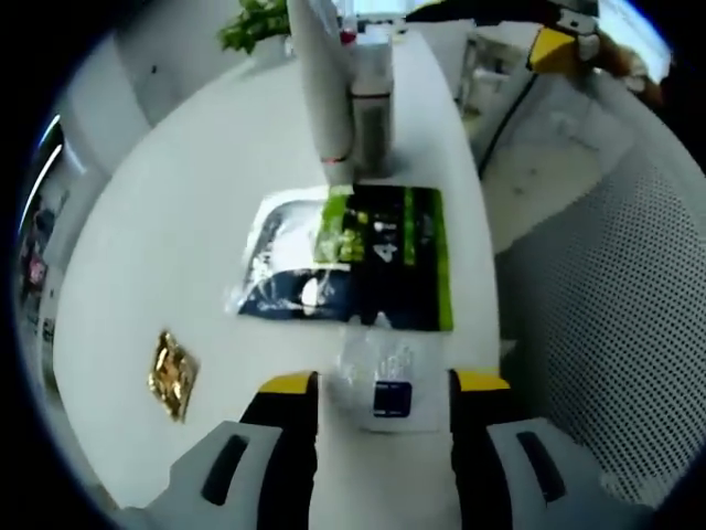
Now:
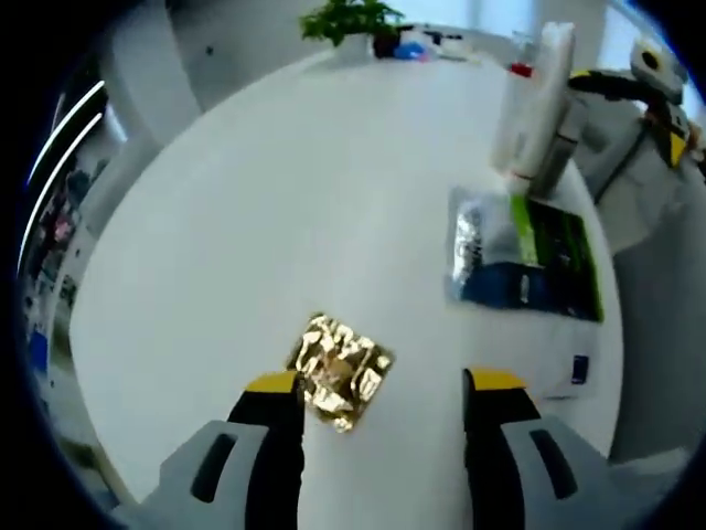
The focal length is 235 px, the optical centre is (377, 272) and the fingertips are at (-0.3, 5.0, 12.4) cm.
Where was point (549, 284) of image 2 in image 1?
[359, 287]
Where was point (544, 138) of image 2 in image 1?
[325, 107]
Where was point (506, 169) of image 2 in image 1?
[318, 156]
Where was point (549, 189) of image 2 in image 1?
[380, 164]
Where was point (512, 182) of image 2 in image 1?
[327, 169]
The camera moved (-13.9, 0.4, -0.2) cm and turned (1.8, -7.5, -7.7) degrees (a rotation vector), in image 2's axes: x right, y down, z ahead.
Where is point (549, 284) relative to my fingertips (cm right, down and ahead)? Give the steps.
Match in image 1: (359, 287)
Lens distortion: too large to triangulate
Estimated depth ≈ 15.2 cm
Right of the camera ≈ 14.0 cm
Down from the camera ≈ 1.0 cm
From the fingertips = (right, down, depth) - fingertips = (14.0, 1.0, 15.2) - (-0.3, 5.0, 12.4) = (14.3, -4.0, 2.8) cm
If I closed now, would that point be between the fingertips? no
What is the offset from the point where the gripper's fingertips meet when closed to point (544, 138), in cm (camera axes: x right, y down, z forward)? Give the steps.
Match in image 1: (325, 107)
Lens distortion: too large to triangulate
Estimated depth ≈ 13.1 cm
Right of the camera ≈ 13.6 cm
Down from the camera ≈ -10.8 cm
From the fingertips = (right, down, depth) - fingertips = (13.6, -10.8, 13.1) - (-0.3, 5.0, 12.4) = (13.9, -15.8, 0.7) cm
If I closed now, would that point be between the fingertips? no
